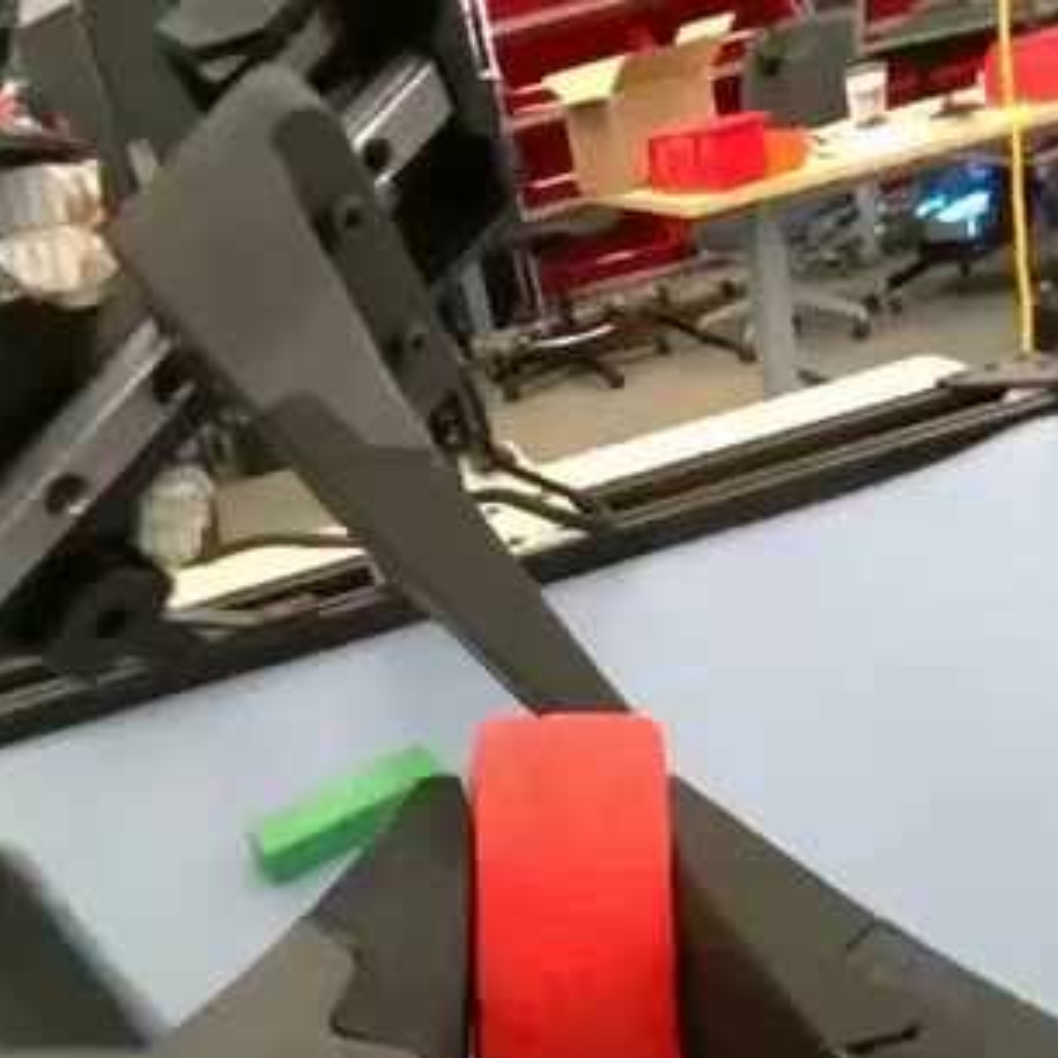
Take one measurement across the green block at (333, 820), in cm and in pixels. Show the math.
True size ≈ 7.5 cm
Endpoints: (257, 859), (440, 767)
Size in pixels = sqrt((440 - 257)^2 + (859 - 767)^2) = 205 px
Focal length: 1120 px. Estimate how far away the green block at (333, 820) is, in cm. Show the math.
Distance from the camera = focal length * true size / size in pixels = 1120 * 7.5 / 205 = 41.0 cm
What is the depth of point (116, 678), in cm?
53.3
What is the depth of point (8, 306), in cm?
13.8
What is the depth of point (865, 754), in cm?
37.9
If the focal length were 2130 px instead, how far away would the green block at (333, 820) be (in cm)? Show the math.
Distance from the camera = focal length * true size / size in pixels = 2130 * 7.5 / 205 = 77.9 cm
